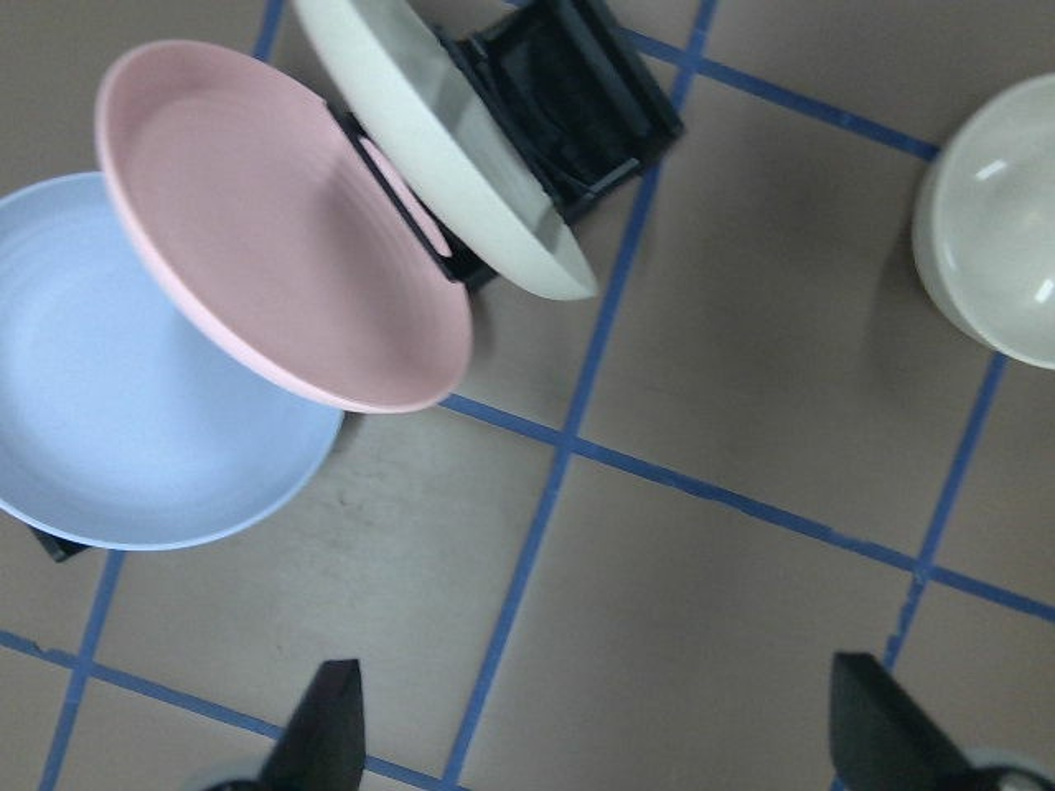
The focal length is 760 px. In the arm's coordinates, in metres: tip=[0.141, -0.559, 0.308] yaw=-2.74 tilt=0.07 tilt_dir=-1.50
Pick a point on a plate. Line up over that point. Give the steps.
Plate: at (254, 213)
Spot straight below the gripper: (544, 469)
Offset right in the image: about -0.141 m
Offset up in the image: about 0.142 m
Image right, in the arm's axes = (cos(yaw), sin(yaw)) = (cos(-2.74), sin(-2.74)) = (-0.920, -0.391)
Image up, in the arm's axes = (-sin(yaw), cos(yaw)) = (0.391, -0.920)
Move = offset right * image right + offset up * image up = -0.141 * (-0.920, -0.391) + 0.142 * (0.391, -0.920) = (0.185, -0.076) m
Target = tip + move = (0.141, -0.559) + (0.185, -0.076) = (0.326, -0.635) m
Length of the move = sqrt(0.185^2 + (-0.076)^2) = 0.200 m
Lined up before the move (within 0.02 m)? 0.200 >= 0.02, so no
